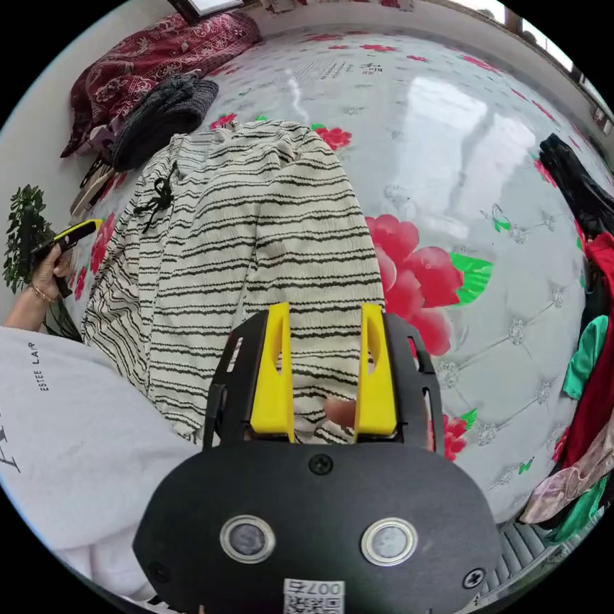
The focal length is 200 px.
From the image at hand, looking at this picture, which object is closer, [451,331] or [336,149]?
[451,331]

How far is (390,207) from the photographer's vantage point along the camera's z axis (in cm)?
25.6

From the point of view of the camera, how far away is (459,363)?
20.3 centimetres

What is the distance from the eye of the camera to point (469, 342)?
0.203 metres

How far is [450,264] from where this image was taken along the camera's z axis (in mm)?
224

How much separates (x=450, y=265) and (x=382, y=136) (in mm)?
277

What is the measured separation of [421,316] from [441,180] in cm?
23.3

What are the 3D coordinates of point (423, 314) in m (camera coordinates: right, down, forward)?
(0.146, 0.009, 0.224)

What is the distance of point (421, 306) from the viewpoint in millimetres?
226

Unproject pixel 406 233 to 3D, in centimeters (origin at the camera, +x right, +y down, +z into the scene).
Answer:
(13.7, -10.3, 24.5)

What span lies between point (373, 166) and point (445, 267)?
0.659 ft

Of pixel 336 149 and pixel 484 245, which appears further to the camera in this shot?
pixel 336 149

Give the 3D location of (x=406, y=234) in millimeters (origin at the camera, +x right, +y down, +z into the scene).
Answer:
(137, -101, 245)

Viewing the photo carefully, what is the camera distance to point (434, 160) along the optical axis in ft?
0.821

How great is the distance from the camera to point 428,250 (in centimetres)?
23.4

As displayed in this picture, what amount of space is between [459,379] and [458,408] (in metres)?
0.039

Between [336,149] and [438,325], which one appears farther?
[336,149]

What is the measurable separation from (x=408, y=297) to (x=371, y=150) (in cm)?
27.0

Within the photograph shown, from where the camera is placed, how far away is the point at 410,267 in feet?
0.777

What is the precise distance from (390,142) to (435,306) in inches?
12.04

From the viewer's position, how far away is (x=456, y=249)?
0.738ft
